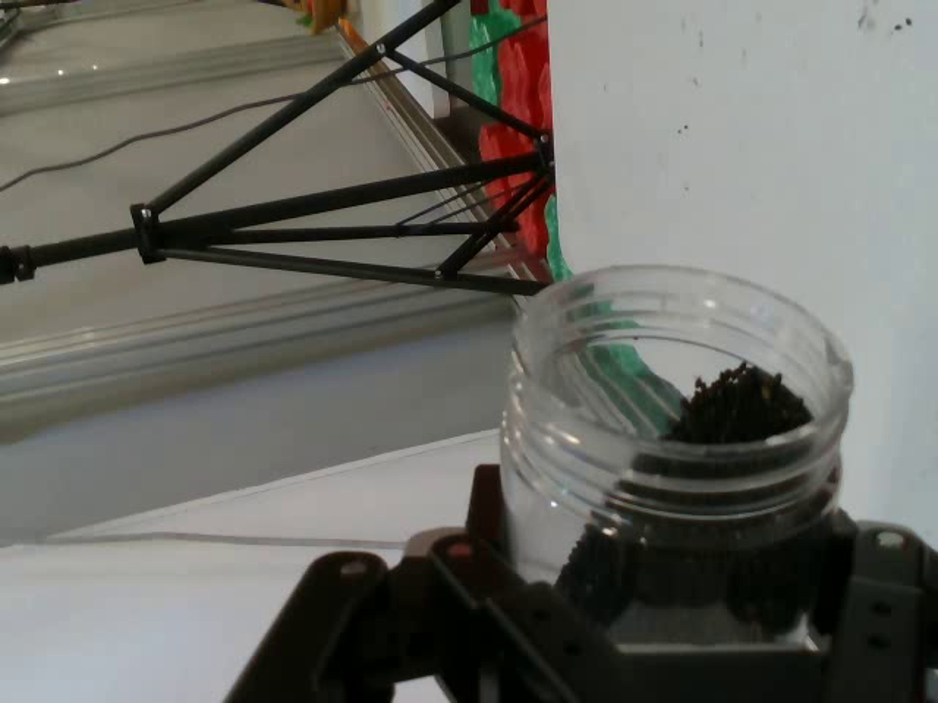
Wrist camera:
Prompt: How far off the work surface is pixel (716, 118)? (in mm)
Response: 0 millimeters

